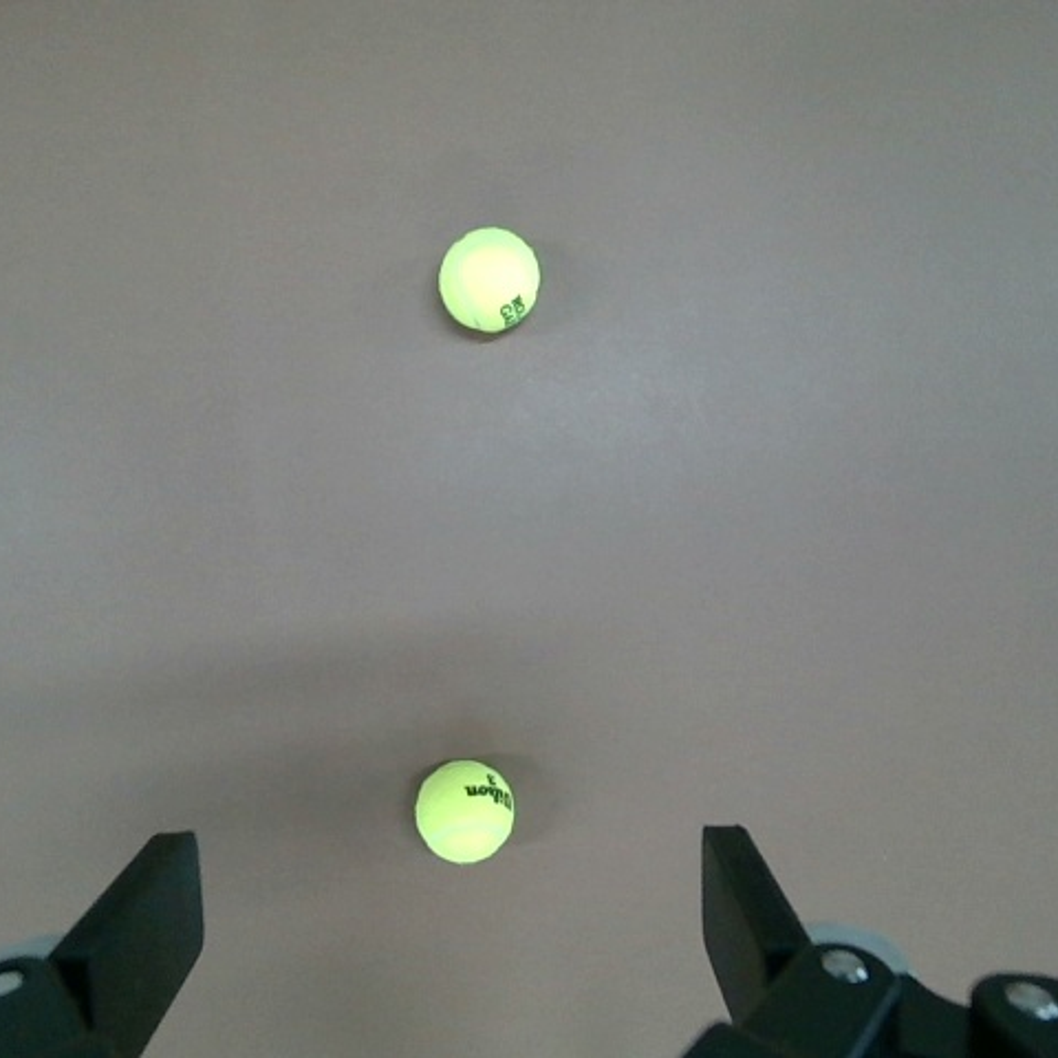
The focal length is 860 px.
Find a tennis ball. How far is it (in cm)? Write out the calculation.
Pixel: (466, 799)
Edges: (463, 761), (463, 862)
Span in pixels = 862 - 761 = 101 px
Actual span ≈ 6.5 cm
Distance from the camera = focal length · actual span / span in pixels = 860 · 6.5 / 101 = 55.3 cm
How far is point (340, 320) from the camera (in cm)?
60.6
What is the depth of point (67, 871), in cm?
61.6
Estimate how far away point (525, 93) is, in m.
0.602
